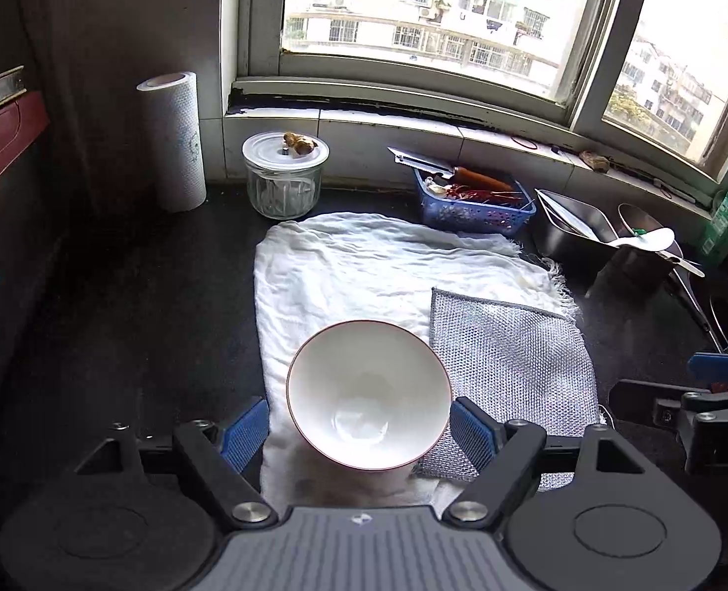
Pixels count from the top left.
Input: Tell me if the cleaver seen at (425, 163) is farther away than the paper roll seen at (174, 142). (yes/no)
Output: Yes.
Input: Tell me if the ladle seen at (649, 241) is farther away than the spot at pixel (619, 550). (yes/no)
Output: Yes.
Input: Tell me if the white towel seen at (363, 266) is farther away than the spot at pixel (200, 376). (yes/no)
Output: Yes.
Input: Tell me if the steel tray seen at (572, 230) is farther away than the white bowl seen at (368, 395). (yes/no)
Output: Yes.
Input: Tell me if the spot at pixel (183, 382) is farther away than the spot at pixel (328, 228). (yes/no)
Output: No.
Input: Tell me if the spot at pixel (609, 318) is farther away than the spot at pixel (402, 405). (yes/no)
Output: Yes.
